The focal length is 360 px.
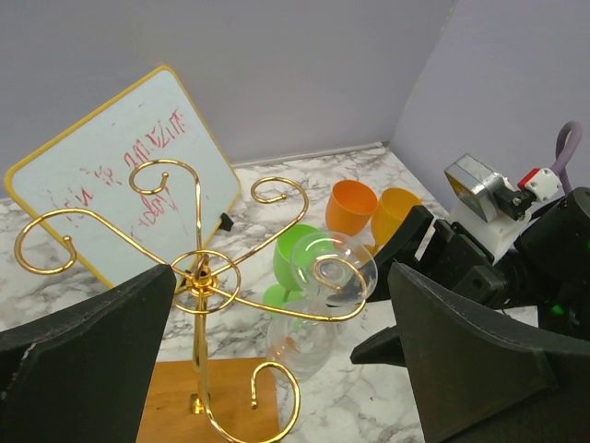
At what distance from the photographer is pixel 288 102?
80.7 cm

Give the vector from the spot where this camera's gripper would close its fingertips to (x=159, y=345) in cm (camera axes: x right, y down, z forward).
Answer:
(-4.5, 2.5, -1.6)

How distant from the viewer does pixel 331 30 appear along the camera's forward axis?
2.368ft

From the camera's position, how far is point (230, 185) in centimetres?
73.9

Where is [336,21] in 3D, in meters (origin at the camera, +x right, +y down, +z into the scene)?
(0.075, -0.404, 0.710)

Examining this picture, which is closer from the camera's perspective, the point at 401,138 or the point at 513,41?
the point at 513,41

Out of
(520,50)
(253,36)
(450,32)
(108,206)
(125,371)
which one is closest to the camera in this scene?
(125,371)

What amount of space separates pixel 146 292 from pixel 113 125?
48.5cm

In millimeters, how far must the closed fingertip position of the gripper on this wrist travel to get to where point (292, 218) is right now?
640

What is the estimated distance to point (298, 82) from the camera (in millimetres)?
779

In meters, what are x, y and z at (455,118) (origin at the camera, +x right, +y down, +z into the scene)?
(0.389, -0.265, 0.886)

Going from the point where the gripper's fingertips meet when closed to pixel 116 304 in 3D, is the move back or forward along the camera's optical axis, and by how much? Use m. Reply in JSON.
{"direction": "back", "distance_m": 0.047}

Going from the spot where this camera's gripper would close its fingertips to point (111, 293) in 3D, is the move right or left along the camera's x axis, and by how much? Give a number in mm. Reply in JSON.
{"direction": "left", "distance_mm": 50}

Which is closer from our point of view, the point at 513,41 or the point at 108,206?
the point at 108,206

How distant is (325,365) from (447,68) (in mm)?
744

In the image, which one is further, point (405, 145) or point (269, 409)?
point (405, 145)

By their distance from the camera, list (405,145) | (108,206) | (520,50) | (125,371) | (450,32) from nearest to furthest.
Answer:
(125,371)
(108,206)
(520,50)
(450,32)
(405,145)

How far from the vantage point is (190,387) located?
19.72 inches

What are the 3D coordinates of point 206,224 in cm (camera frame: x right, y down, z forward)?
(-17.0, -0.2, 66.8)

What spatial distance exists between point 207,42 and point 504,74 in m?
0.610

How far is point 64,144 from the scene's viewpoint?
459 millimetres

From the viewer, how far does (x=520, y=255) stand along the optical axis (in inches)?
12.43

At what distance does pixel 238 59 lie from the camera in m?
0.675

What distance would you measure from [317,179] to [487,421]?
83.6 centimetres

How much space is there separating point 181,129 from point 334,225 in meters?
0.319

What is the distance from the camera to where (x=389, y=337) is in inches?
10.98

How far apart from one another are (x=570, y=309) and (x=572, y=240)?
0.076 m
